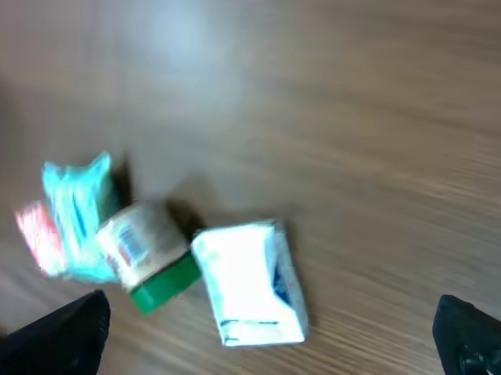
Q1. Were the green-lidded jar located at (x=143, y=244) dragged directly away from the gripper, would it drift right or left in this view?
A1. Left

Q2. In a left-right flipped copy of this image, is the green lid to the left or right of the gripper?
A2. Right

